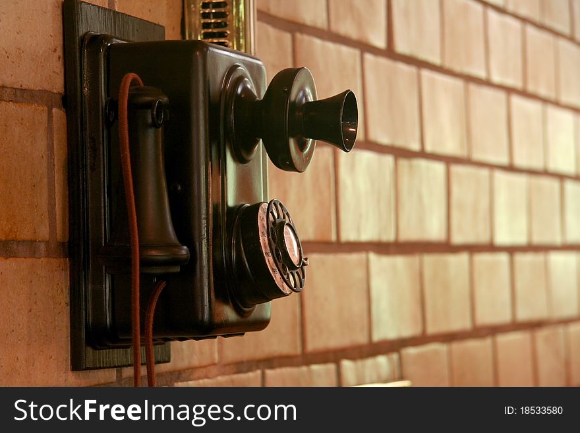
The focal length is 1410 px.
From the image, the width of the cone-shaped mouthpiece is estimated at 42 mm.
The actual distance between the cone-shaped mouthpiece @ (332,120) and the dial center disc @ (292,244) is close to 108 mm.
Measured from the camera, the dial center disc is 1109 mm away.
